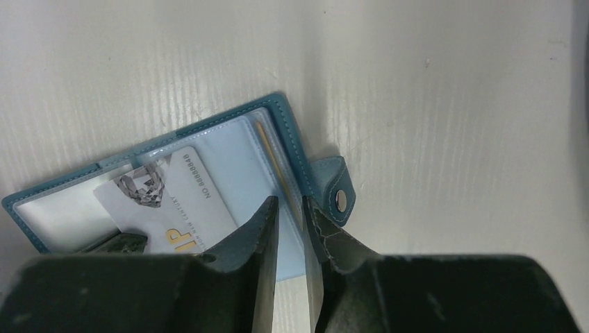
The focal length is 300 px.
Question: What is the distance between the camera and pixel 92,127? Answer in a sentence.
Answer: Pixel 92,127 lies at roughly 15.4 centimeters from the camera.

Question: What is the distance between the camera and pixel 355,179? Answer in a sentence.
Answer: Pixel 355,179 lies at roughly 16.5 centimeters from the camera.

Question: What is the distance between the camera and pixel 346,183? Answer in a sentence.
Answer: Pixel 346,183 lies at roughly 16.4 centimeters from the camera.

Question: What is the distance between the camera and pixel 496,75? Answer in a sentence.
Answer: Pixel 496,75 lies at roughly 14.8 centimeters from the camera.

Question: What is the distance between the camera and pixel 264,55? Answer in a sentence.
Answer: Pixel 264,55 lies at roughly 14.4 centimeters from the camera.

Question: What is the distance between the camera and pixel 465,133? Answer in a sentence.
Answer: Pixel 465,133 lies at roughly 15.7 centimeters from the camera.

